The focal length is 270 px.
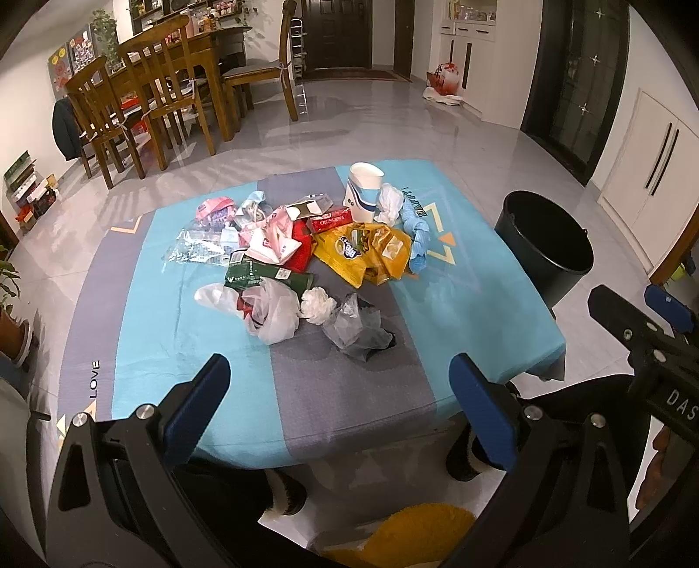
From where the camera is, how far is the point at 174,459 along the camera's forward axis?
0.061 meters

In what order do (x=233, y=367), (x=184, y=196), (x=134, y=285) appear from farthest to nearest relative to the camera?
(x=184, y=196) > (x=134, y=285) > (x=233, y=367)

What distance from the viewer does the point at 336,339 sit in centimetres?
28.8

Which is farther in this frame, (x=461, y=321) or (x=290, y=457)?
(x=461, y=321)

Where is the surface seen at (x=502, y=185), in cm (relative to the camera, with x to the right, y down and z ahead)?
(84.5, -50.8, 115.3)

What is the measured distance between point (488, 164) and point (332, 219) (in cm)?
142.4

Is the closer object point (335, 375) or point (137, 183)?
point (335, 375)

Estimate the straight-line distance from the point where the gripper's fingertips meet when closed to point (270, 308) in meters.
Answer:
0.164

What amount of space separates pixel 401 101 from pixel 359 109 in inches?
21.95

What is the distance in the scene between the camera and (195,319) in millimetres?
332

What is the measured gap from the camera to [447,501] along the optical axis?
423 mm

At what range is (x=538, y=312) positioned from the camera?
1.052 feet

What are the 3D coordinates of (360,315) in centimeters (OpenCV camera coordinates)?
(2.1, 3.4, 28.4)

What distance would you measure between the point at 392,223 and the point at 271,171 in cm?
101.2

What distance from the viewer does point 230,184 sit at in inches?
45.69

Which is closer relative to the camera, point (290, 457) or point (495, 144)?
point (290, 457)

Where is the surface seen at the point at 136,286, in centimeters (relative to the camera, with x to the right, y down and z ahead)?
(-35.6, 0.7, 37.1)

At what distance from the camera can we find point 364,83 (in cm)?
253.7

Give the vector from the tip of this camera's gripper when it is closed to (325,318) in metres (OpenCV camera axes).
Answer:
(-0.017, 0.006, 0.176)

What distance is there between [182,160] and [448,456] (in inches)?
78.06

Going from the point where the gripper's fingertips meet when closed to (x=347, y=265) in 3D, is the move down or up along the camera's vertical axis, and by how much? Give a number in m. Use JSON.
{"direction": "up", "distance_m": 0.055}

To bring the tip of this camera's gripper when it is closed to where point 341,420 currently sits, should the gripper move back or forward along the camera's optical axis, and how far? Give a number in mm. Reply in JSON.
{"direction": "forward", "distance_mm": 125}

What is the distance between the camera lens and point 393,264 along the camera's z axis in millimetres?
332

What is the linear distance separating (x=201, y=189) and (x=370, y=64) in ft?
12.938

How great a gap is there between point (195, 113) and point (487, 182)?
2756 mm

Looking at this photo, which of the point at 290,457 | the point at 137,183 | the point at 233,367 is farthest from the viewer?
the point at 137,183

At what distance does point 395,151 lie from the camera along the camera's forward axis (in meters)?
1.321
